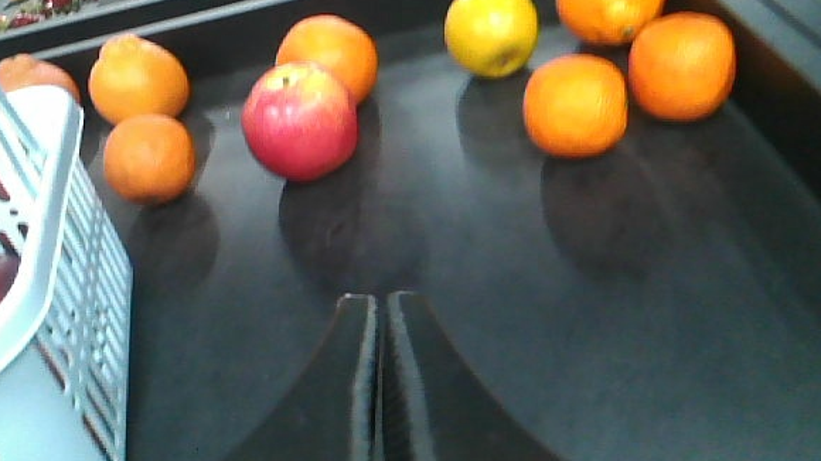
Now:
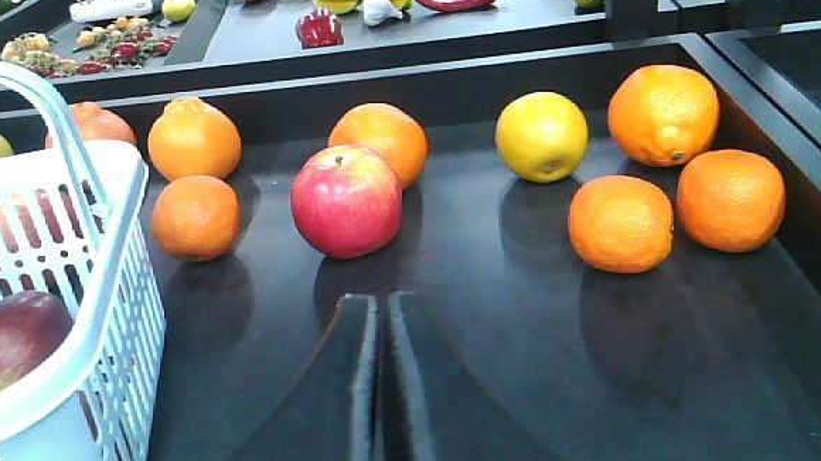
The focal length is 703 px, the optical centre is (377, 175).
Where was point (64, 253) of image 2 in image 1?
[13, 212]
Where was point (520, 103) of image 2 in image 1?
out of view
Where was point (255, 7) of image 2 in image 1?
out of view
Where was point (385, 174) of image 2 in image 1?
[336, 90]
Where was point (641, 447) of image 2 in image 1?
[610, 320]
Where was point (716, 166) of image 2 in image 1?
[666, 34]
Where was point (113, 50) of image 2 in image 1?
[45, 0]
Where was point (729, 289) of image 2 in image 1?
[687, 157]
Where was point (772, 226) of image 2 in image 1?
[724, 88]
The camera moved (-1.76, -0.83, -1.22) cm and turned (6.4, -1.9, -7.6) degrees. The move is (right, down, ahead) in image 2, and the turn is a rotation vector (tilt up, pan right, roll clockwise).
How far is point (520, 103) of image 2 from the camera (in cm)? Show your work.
Same point in image 1: out of view, so can't triangulate
Depth ≈ 65.1 cm
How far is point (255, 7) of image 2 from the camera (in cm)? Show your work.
Same point in image 1: out of view, so can't triangulate
Depth ≈ 147.6 cm
